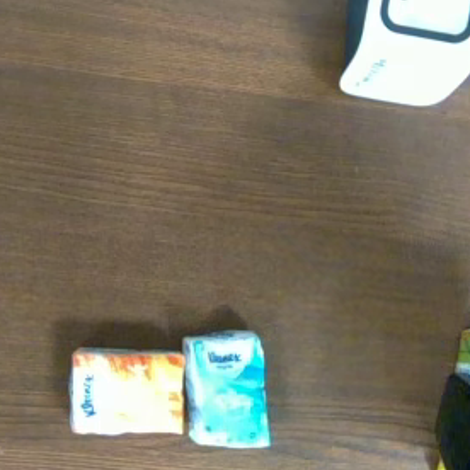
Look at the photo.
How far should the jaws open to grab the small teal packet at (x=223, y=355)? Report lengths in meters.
~0.051 meters
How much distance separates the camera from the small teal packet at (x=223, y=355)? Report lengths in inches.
~14.6 inches
